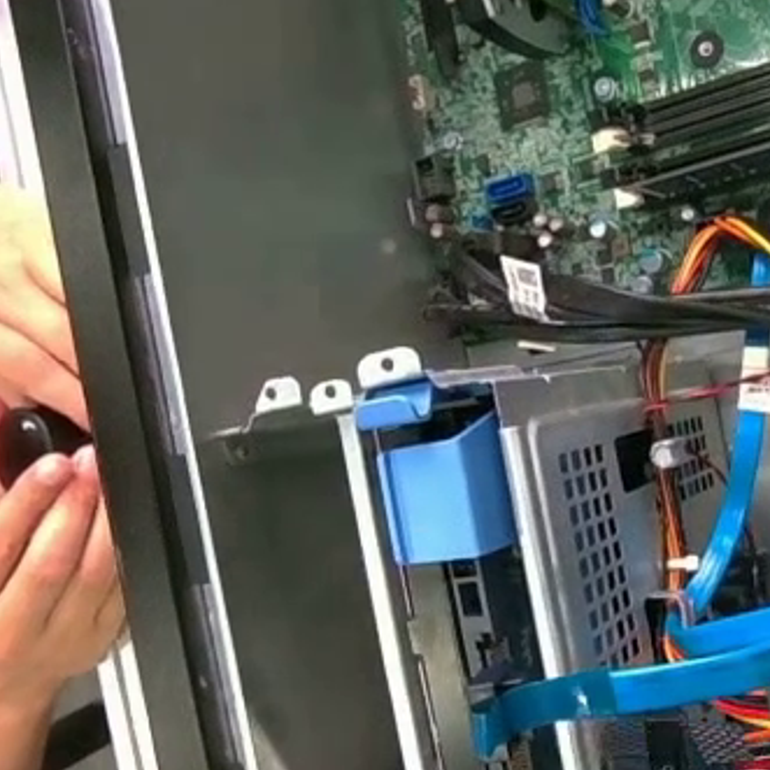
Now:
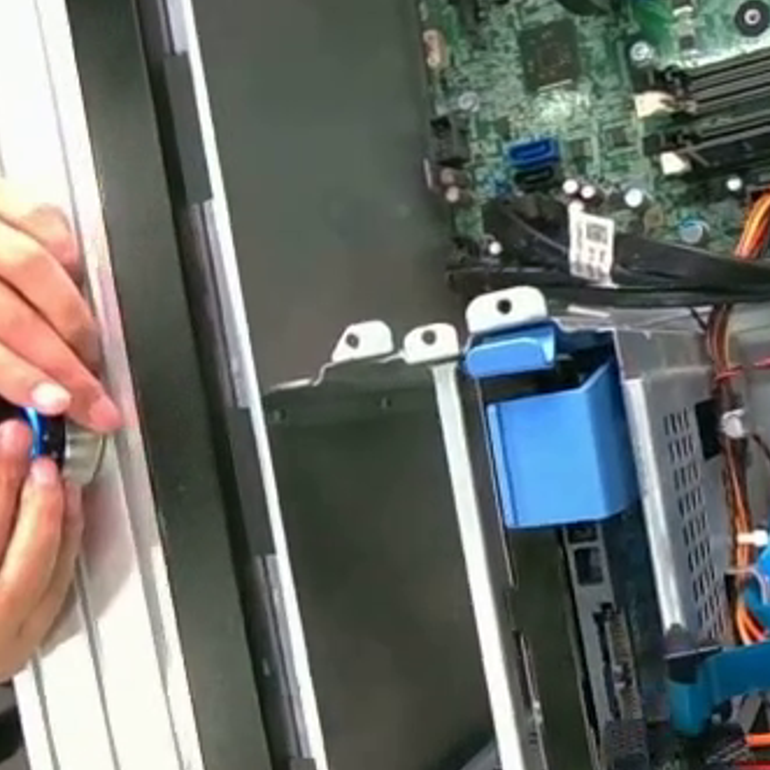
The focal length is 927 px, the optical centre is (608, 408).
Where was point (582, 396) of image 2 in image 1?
[456, 445]
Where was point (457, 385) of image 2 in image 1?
[357, 433]
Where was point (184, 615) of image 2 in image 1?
[138, 635]
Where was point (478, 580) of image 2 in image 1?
[381, 610]
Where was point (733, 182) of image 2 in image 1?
[687, 212]
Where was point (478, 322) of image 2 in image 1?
[367, 378]
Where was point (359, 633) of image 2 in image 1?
[320, 647]
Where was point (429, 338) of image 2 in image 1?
[330, 392]
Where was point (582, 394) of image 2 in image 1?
[456, 443]
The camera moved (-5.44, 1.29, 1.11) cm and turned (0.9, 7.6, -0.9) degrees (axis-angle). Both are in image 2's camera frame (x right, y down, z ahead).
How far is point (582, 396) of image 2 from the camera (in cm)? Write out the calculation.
Match in image 1: (456, 445)
Lens distortion: small
Corrected for the turn = (456, 445) rotated by (-0.9, -7.6, 0.9) degrees = (325, 458)
Shift in x = 325 - 582 = -257 px
Pixels from centre = 325 - 608 = -283 px
Depth = (focal length · move right - pixels from centre · move ahead) / shift = (927 · (-5.44) - (-283) · 1.11) / (-257) = (-5042.88 - (-314.13)) / (-257) = -4728.75 / (-257) = 18.4 cm
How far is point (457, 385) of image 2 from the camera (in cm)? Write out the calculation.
Match in image 1: (357, 433)
Lens distortion: small
Corrected for the turn = (357, 433) rotated by (-0.9, -7.6, 0.9) degrees = (219, 444)
Shift in x = 219 - 457 = -238 px
Pixels from centre = 219 - 608 = -389 px
Depth = (focal length · move right - pixels from centre · move ahead) / shift = (927 · (-5.44) - (-389) · 1.11) / (-238) = (-5042.88 - (-431.79)) / (-238) = -4611.09 / (-238) = 19.4 cm
